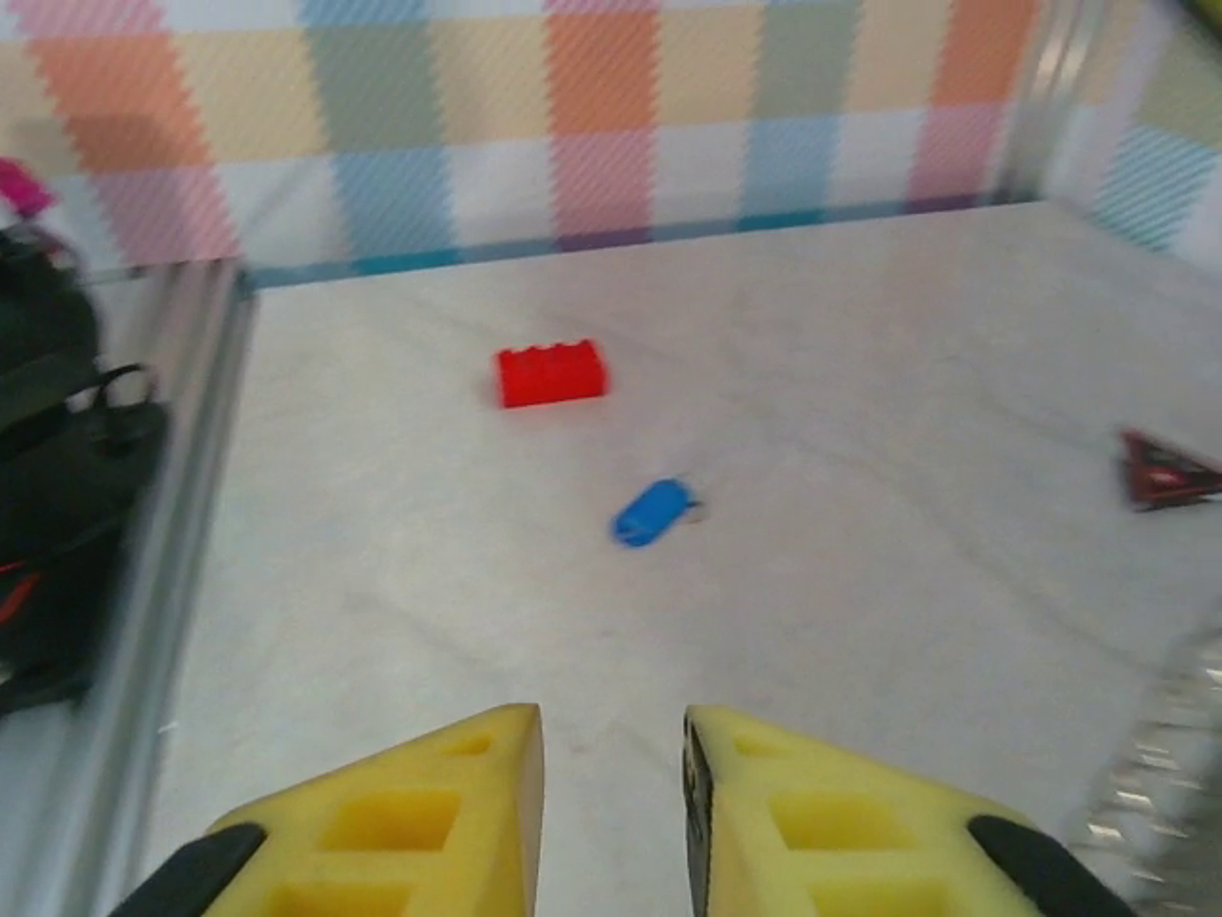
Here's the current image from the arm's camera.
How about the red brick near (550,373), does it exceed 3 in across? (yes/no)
No
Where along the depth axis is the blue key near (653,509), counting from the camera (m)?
The depth is 0.366 m.
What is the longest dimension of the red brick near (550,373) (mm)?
I'd say 66 mm.
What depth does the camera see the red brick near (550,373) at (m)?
The depth is 0.442 m.
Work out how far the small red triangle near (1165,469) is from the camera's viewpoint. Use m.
Around 0.386 m.
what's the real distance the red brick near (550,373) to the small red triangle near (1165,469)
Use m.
Looks like 0.333 m.
